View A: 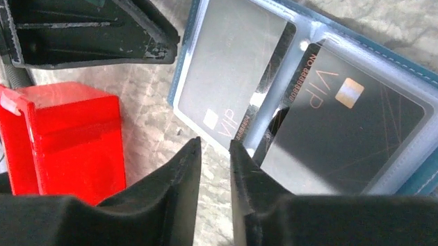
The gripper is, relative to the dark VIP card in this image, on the left.
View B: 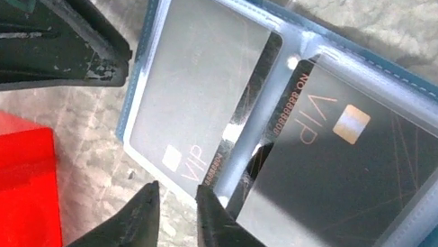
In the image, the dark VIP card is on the right.
